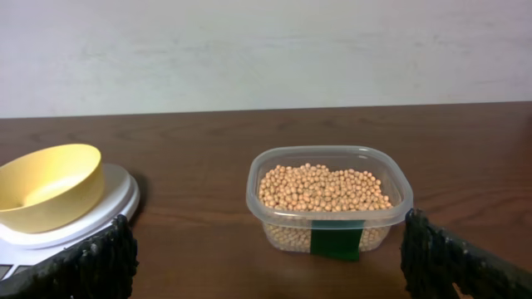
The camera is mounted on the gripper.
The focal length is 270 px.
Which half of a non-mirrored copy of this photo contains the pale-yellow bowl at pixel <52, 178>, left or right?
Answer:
left
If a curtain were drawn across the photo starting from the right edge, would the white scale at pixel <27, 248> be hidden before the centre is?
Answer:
no
